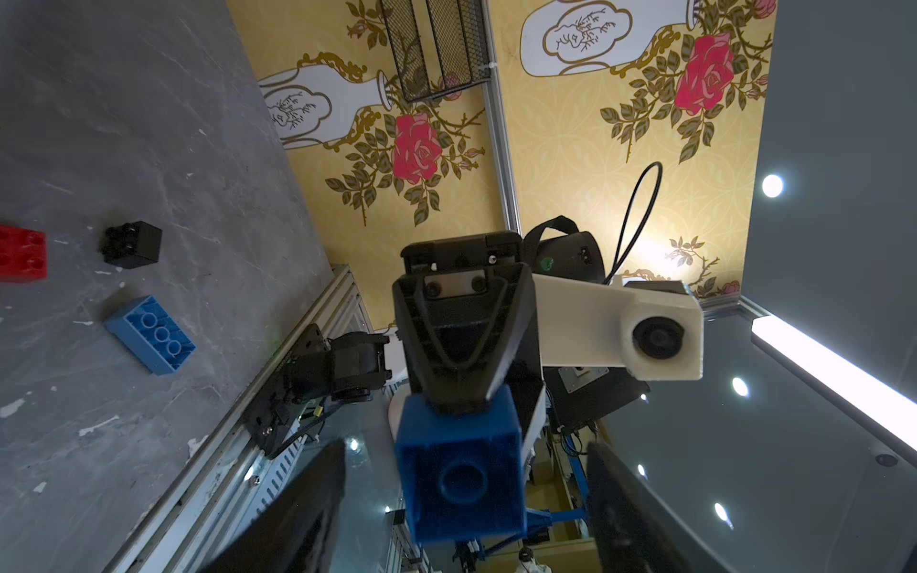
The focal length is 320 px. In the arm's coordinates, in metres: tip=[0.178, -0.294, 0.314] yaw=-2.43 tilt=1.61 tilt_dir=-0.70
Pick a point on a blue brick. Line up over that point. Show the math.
Blue brick: pixel (141, 325)
Spot straight below the gripper: left of the image
Offset right in the image ≈ -0.022 m (measured in the arm's xy plane; from this camera angle, the point appears right of the landing spot)
Offset up in the image ≈ 0.177 m
Image right, in the arm's axes = (cos(yaw), sin(yaw)) = (cos(-2.43), sin(-2.43)) = (-0.757, -0.653)
Image up, in the arm's axes = (-sin(yaw), cos(yaw)) = (0.653, -0.757)
Move = offset right × image right + offset up × image up = -0.022 × (-0.757, -0.653) + 0.177 × (0.653, -0.757) = (0.132, -0.120) m
New position = tip + move = (0.178, -0.294) + (0.132, -0.120) = (0.310, -0.414) m
Length of the move = √(0.132² + (-0.120)²) = 0.178 m
Lined up before moving (within 0.02 m)? 0.178 ≥ 0.02, so no
